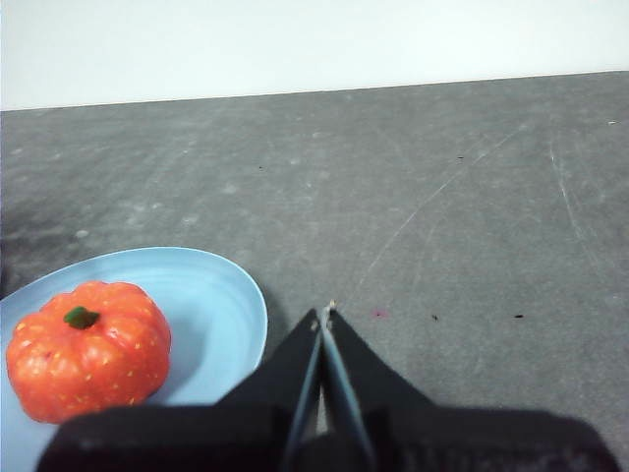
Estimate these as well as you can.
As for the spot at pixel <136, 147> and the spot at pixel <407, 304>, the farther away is the spot at pixel <136, 147>.
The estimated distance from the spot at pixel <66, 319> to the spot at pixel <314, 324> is 17.0 centimetres.
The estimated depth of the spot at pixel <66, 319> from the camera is 22.4 centimetres.
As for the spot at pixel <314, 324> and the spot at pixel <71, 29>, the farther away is the spot at pixel <71, 29>.
